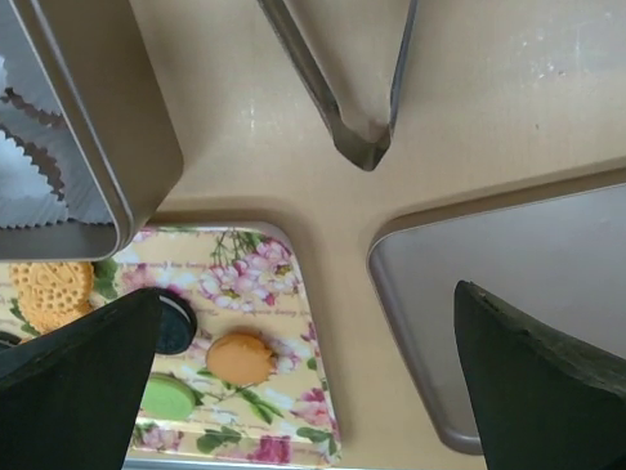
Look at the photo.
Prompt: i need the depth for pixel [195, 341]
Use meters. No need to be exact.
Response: 0.32 meters.

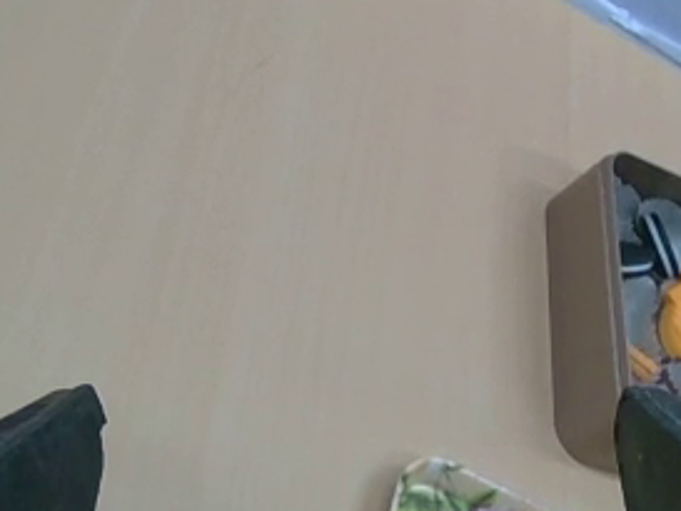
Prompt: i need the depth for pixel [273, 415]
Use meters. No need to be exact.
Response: 0.45 meters.

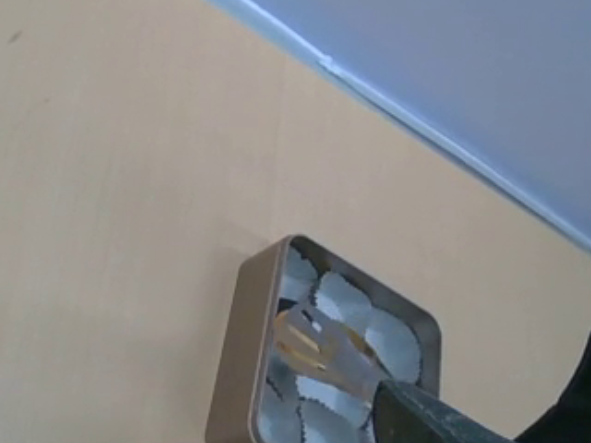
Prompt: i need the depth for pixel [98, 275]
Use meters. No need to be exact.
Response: 0.50 meters.

